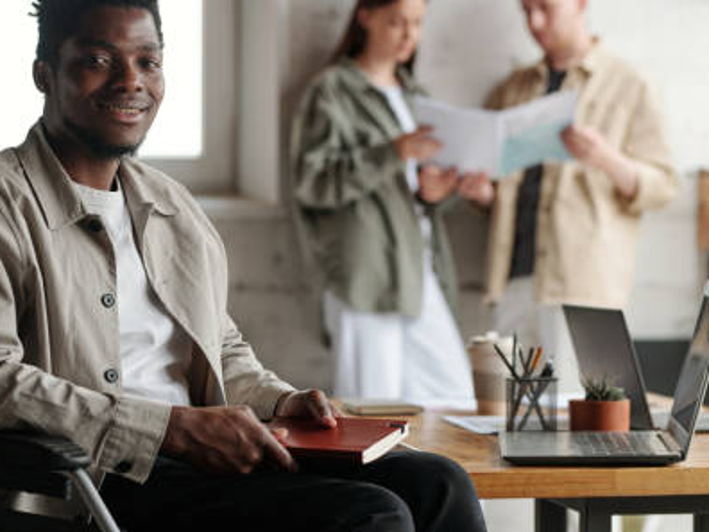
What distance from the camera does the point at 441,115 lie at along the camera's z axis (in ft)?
11.8

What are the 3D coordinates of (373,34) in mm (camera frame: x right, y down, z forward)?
(53, -662, 3992)

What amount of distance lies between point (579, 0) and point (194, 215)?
2.19 meters

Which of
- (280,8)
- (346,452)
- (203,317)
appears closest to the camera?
(346,452)

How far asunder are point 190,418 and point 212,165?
8.91ft

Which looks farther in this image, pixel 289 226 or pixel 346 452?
pixel 289 226

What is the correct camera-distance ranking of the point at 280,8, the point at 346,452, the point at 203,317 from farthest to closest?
the point at 280,8 > the point at 203,317 > the point at 346,452

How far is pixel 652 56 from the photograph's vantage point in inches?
173

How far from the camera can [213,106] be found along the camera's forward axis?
175 inches

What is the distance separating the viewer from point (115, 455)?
1.80 m

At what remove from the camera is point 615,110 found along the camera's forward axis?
406 cm

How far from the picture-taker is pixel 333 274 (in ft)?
13.0

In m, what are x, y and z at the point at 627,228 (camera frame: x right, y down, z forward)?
(0.80, -0.11, 4.11)

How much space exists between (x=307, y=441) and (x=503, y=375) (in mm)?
672

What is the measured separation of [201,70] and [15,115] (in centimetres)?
61

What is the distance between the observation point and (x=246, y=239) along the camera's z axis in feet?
13.8

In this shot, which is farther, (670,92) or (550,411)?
(670,92)

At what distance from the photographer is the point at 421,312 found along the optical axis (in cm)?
396

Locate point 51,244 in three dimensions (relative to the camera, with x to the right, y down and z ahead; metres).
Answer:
(-0.42, -0.03, 1.91)

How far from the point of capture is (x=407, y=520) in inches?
65.7

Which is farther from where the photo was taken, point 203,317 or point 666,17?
point 666,17

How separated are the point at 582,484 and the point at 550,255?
219cm

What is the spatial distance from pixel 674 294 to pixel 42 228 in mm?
2913
